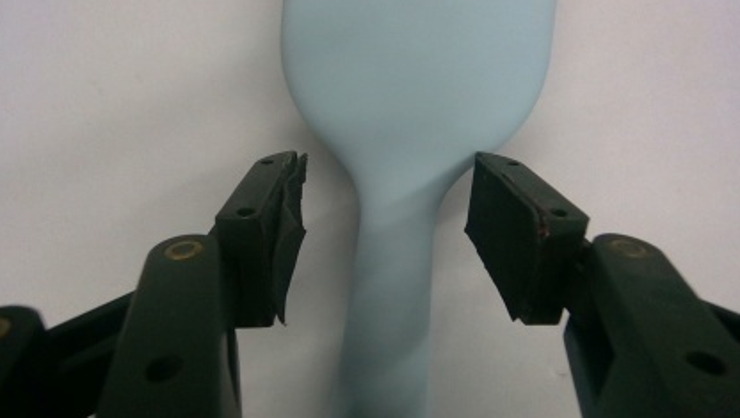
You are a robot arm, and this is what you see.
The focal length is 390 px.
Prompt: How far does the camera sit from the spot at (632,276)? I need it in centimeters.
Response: About 6.5 cm.

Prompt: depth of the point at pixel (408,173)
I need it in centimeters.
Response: About 10.4 cm.

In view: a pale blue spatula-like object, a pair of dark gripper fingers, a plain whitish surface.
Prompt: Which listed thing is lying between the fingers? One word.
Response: Spatula

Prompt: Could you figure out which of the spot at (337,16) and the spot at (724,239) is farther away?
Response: The spot at (724,239).

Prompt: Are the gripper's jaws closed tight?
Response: No, they're open.

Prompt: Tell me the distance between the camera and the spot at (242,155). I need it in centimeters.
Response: About 13.4 cm.

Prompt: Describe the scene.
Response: A smooth, pale blue object shaped like a spatula lies on a plain whitish surface, its wide end toward the top of the photo. Two dark gripper fingers with worn-looking pads are open on either side of its narrow part.

